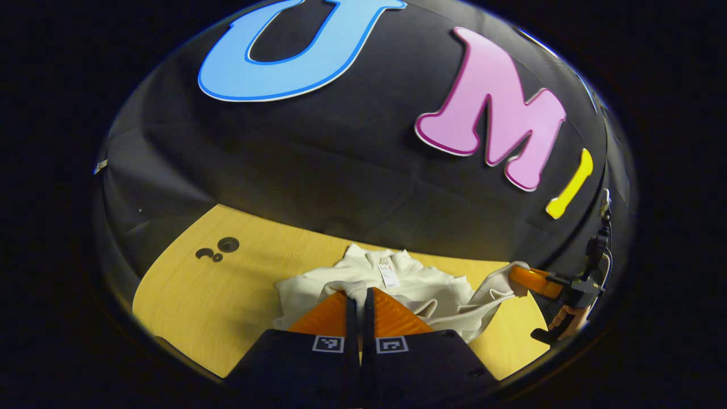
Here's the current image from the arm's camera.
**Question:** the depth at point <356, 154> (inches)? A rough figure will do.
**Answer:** approx. 11in

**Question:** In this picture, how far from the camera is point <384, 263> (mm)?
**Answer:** approx. 408mm

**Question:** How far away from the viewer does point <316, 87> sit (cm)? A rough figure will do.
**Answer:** approx. 20cm

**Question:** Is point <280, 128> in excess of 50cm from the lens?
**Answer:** no

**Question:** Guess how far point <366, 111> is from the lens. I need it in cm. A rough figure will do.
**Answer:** approx. 23cm

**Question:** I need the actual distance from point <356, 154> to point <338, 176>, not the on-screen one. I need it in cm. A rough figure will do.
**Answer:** approx. 6cm

